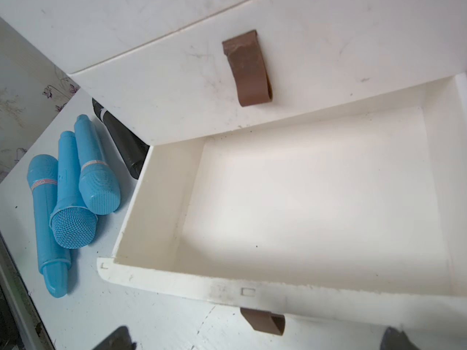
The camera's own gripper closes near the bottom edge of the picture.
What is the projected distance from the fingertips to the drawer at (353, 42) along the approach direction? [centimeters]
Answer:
Close to 9.4 centimeters.
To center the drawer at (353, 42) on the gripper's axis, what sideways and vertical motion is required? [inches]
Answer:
It's 2.1 inches to the right and 4.0 inches up.
